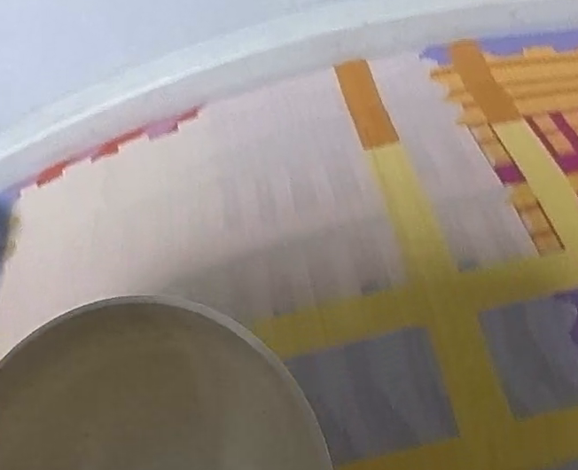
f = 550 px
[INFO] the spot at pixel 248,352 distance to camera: 130 millimetres
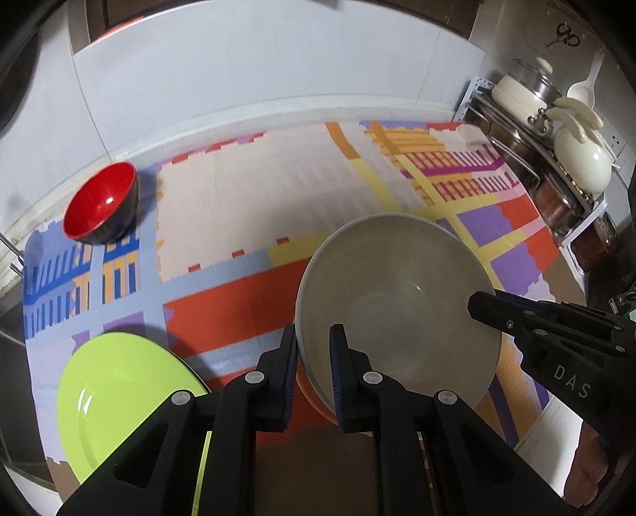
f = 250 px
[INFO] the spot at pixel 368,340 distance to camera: 143 millimetres
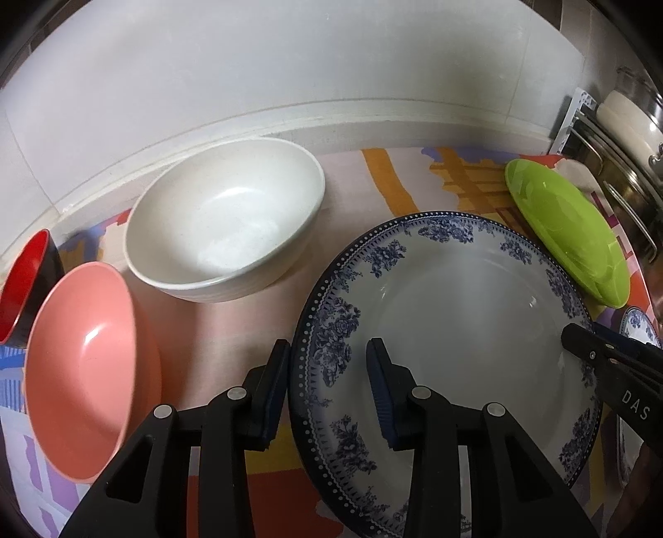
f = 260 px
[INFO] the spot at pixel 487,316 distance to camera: 144 millimetres
